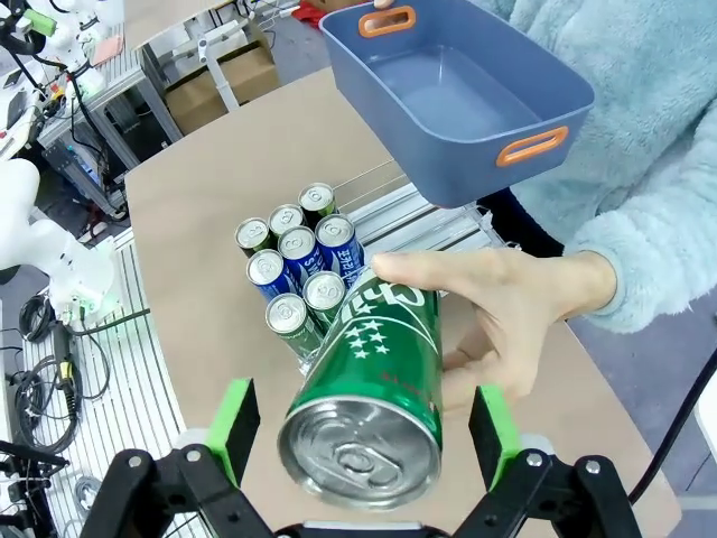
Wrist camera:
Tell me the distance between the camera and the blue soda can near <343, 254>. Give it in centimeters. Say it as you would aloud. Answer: fifty-three centimetres
